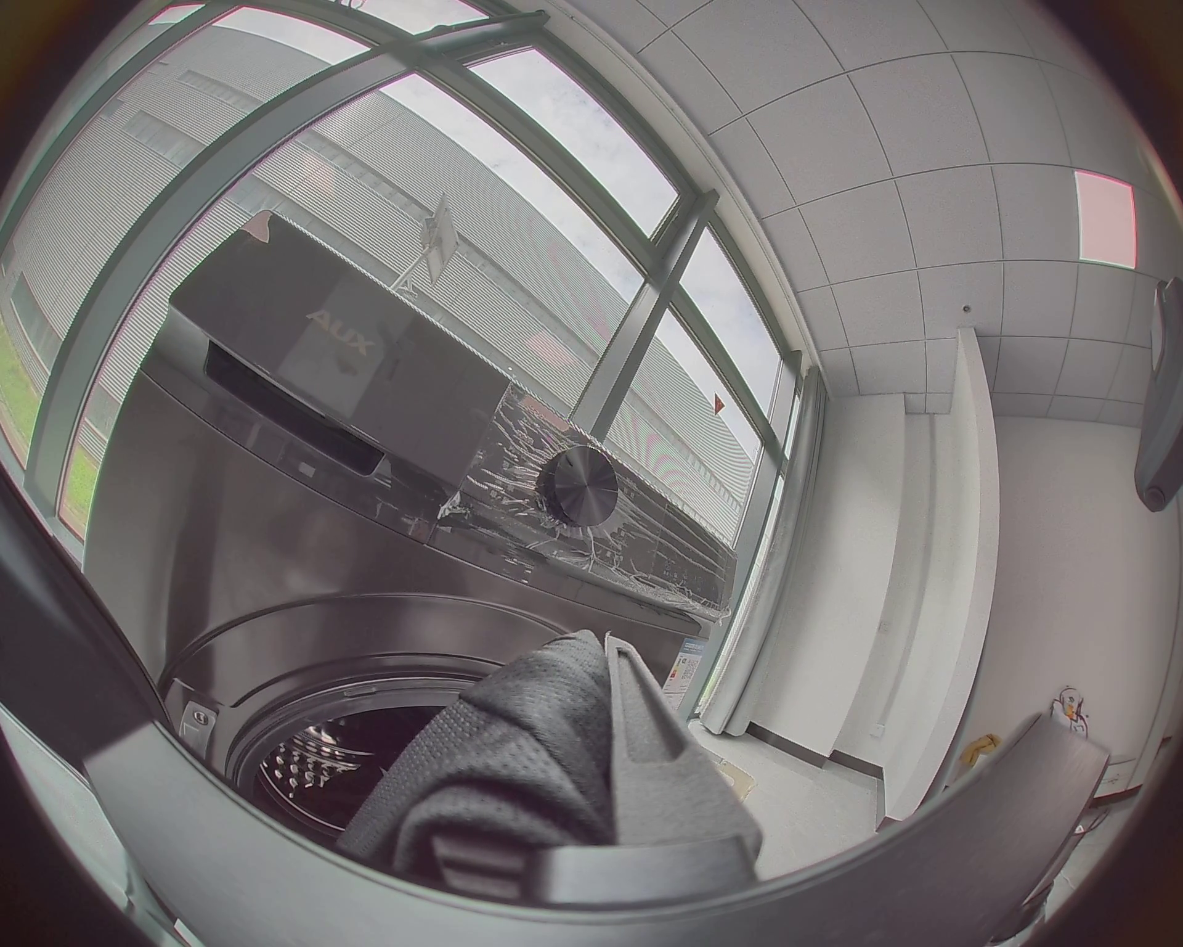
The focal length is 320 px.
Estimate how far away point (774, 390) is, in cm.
230.1
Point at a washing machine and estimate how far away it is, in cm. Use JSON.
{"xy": [339, 521], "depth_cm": 14.8}
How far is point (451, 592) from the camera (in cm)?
19.0
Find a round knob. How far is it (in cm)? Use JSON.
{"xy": [577, 484], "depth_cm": 22.3}
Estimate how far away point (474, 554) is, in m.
0.194
